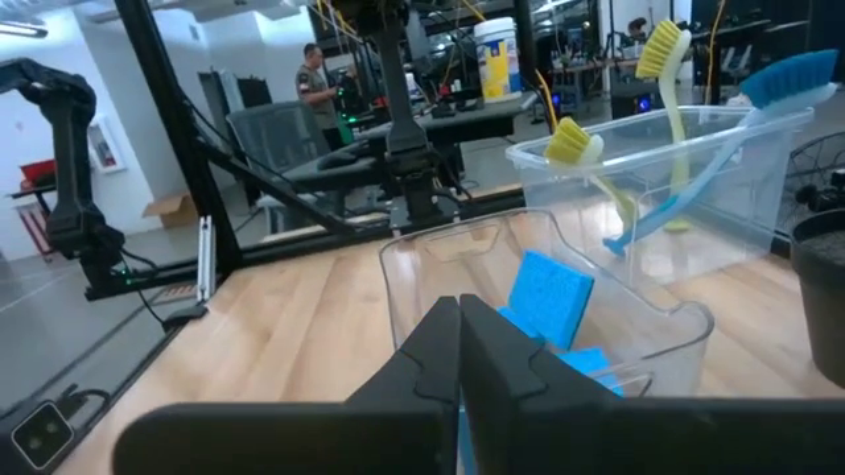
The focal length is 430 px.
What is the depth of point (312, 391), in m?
0.399
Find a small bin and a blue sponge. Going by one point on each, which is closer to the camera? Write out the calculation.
Small bin: pixel (732, 215), depth ≈ 43.5 cm
Blue sponge: pixel (549, 292), depth ≈ 37.1 cm
Compare the depths: 37.1 < 43.5
Closer: blue sponge
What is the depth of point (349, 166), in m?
1.206
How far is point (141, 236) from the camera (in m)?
4.997
